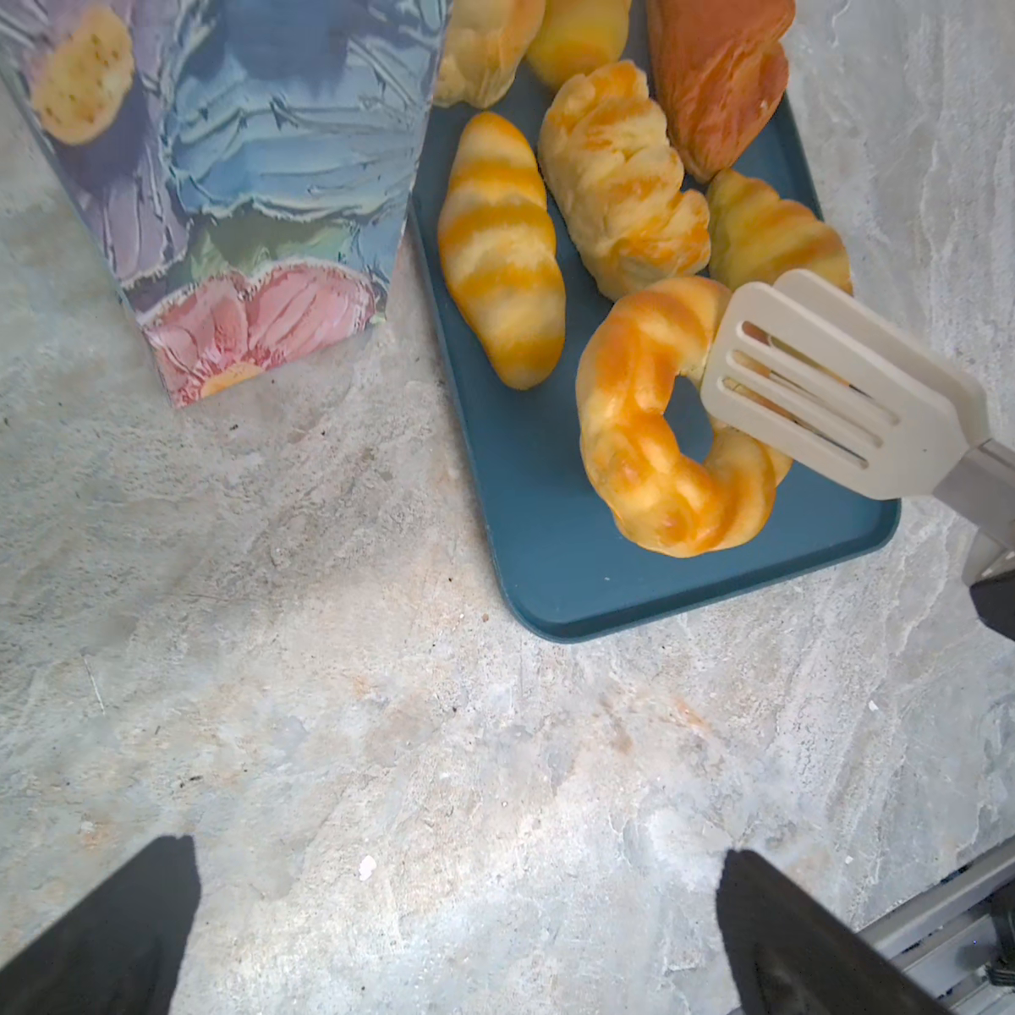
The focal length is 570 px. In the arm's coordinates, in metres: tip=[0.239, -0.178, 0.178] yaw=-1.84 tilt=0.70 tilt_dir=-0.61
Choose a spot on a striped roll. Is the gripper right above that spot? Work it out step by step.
Striped roll: pixel (496, 255)
Going straight down, the gripper lands at: (350, 734)
Offset right in the image ≈ 0.057 m
Offset up in the image ≈ 0.206 m
Image right, in the arm's axes = (cos(yaw), sin(yaw)) = (cos(-1.84), sin(-1.84)) = (-0.266, -0.964)
Image up, in the arm's axes = (-sin(yaw), cos(yaw)) = (0.964, -0.266)
Move = offset right · image right + offset up · image up = 0.057 · (-0.266, -0.964) + 0.206 · (0.964, -0.266) = (0.183, -0.110) m
Target = tip + move = (0.239, -0.178) + (0.183, -0.110) = (0.422, -0.288) m
Length of the move = √(0.183² + (-0.110)²) = 0.214 m
Lined up (within 0.02 m)? 0.214 ≥ 0.02, so no
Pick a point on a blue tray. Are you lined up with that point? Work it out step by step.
Blue tray: pixel (553, 572)
Going straight down, the gripper lands at: (350, 734)
Offset right in the image ≈ 0.101 m
Offset up in the image ≈ 0.070 m
Image right, in the arm's axes = (cos(yaw), sin(yaw)) = (cos(-1.84), sin(-1.84)) = (-0.266, -0.964)
Image up, in the arm's axes = (-sin(yaw), cos(yaw)) = (0.964, -0.266)
Move = offset right · image right + offset up · image up = 0.101 · (-0.266, -0.964) + 0.070 · (0.964, -0.266) = (0.041, -0.116) m
Target = tip + move = (0.239, -0.178) + (0.041, -0.116) = (0.280, -0.294) m
Length of the move = √(0.041² + (-0.116)²) = 0.123 m
Lined up (within 0.02 m)? 0.123 ≥ 0.02, so no
